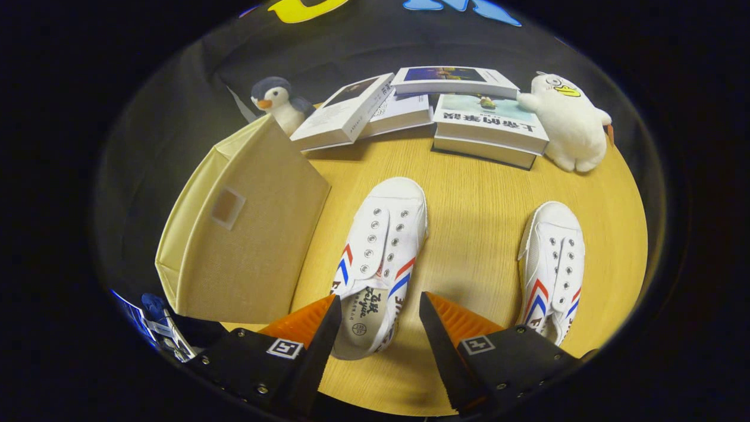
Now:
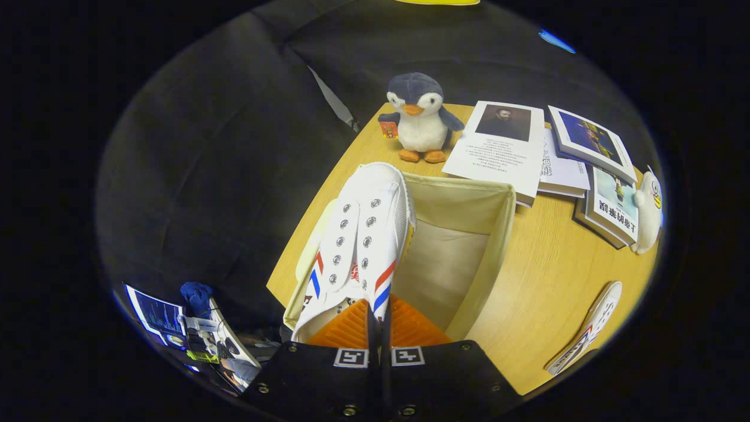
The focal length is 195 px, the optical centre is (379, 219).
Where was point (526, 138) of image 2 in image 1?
[359, 95]
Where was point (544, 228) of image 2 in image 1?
[390, 165]
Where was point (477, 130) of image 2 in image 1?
[325, 105]
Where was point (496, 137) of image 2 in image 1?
[336, 104]
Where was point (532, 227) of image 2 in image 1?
[376, 169]
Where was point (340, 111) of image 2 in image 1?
hidden
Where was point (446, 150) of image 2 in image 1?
hidden
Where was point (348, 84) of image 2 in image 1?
hidden
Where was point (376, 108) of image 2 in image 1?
hidden
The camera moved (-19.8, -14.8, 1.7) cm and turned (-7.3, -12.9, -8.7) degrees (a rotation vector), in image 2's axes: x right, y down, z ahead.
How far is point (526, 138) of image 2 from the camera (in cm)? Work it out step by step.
Match in image 1: (359, 95)
Lens distortion: too large to triangulate
Depth ≈ 25.6 cm
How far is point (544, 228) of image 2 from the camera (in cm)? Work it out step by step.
Match in image 1: (390, 165)
Lens distortion: too large to triangulate
Depth ≈ 26.2 cm
